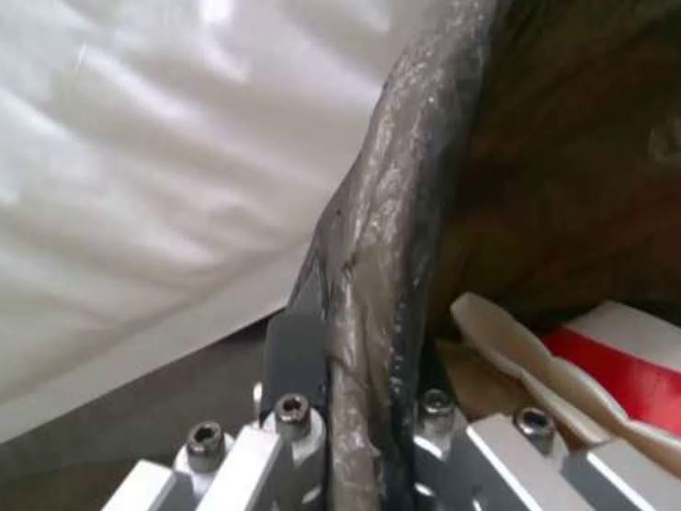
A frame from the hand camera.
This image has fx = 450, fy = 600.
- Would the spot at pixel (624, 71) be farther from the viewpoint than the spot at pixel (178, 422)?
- No.
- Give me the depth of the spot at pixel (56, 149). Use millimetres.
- Approximately 260mm.
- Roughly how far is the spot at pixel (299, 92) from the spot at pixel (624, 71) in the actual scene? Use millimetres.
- Approximately 172mm.
